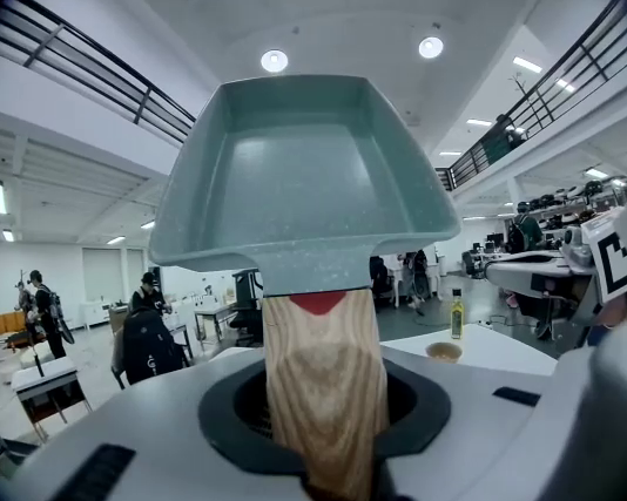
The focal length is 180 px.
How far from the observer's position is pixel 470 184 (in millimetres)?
3648

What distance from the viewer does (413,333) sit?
81.87 inches

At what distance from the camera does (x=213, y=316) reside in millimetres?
2509

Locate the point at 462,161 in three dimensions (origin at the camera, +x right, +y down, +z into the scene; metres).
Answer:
(4.550, -2.785, 4.126)

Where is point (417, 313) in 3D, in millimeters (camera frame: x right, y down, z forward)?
(1803, 1106, 2701)

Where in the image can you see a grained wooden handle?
(322, 403)

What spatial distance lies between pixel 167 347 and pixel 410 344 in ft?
4.34

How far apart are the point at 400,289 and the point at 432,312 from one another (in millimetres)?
789

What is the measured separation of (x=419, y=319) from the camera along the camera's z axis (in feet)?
8.03

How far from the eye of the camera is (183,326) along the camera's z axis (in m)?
1.94

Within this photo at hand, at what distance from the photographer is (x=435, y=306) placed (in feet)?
9.23

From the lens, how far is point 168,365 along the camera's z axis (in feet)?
2.56

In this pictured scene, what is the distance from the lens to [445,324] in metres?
2.08
